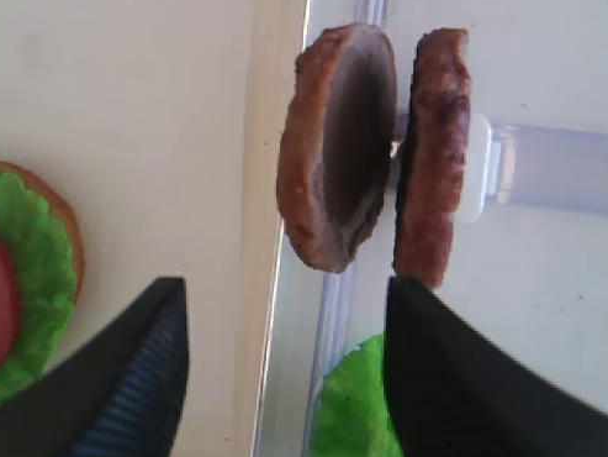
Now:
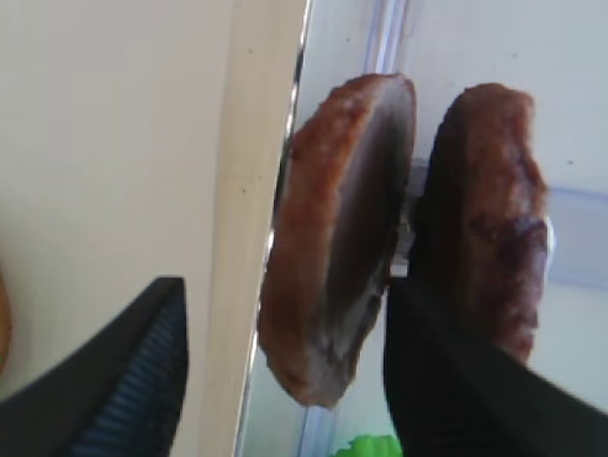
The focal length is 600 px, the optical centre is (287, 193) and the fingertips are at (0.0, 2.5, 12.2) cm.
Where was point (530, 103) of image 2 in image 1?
[465, 33]
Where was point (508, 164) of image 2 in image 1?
[443, 63]
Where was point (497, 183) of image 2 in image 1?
[435, 74]
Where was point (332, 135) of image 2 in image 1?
[322, 52]
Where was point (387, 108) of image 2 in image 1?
[366, 47]
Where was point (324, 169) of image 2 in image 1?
[318, 73]
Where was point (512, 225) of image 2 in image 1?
[443, 96]
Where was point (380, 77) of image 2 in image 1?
[359, 23]
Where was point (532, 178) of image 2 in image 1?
[460, 71]
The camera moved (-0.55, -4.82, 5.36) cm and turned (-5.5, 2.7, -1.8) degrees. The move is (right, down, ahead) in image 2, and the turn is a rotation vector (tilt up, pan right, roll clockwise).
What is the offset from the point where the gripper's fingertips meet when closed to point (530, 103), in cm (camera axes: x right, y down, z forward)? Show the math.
Match in image 1: (465, 33)
Lens distortion: small
With the camera's turn undone = (465, 33) rotated by (5.5, -2.7, 1.8) degrees = (445, -23)
Disparity in y = -23 - 103 = -126 px
Pixels from centre = -23 - 193 = -216 px
Depth = (focal length * move down - pixels from centre * move ahead) / disparity = (600 * (-4.82) - (-216) * 5.36) / (-126) = (-2892 - (-1157.76)) / (-126) = -1734.24 / (-126) = 13.8 cm
Right of the camera = (x - centre x) * depth / focal length = (530 - 287) * 13.8 / 600 = 5.6 cm
Down from the camera = (y - centre y) * depth / focal length = (103 - 193) * 13.8 / 600 = -2.1 cm
Offset = (right, down, depth) - fingertips = (5.6, -2.1, 13.8) - (0.0, 2.5, 12.2) = (5.6, -4.6, 1.6) cm
Between the fingers? no
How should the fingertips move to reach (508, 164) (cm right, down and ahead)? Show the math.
Match in image 1: (443, 63)
Lens distortion: small
With the camera's turn undone = (443, 63) rotated by (5.5, -2.7, 1.8) degrees = (422, 8)
Disparity in y = 8 - 164 = -156 px
Pixels from centre = 8 - 193 = -185 px
Depth = (focal length * move down - pixels from centre * move ahead) / disparity = (600 * (-4.82) - (-185) * 5.36) / (-156) = (-2892 - (-991.6)) / (-156) = -1900.4 / (-156) = 12.2 cm
Right of the camera = (x - centre x) * depth / focal length = (508 - 287) * 12.2 / 600 = 4.5 cm
Down from the camera = (y - centre y) * depth / focal length = (164 - 193) * 12.2 / 600 = -0.6 cm
Offset = (right, down, depth) - fingertips = (4.5, -0.6, 12.2) - (0.0, 2.5, 12.2) = (4.5, -3.1, 0.0) cm
Between the fingers? no
